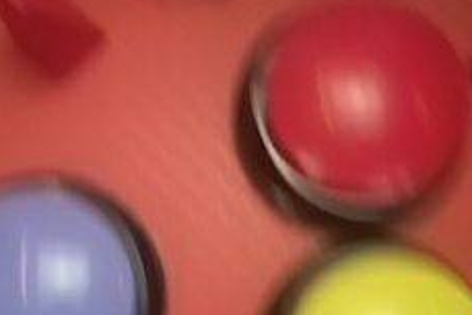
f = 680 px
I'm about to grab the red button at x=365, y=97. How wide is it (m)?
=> Approximately 0.073 meters.
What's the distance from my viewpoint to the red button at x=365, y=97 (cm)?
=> The camera is 22.9 centimeters from the red button at x=365, y=97.
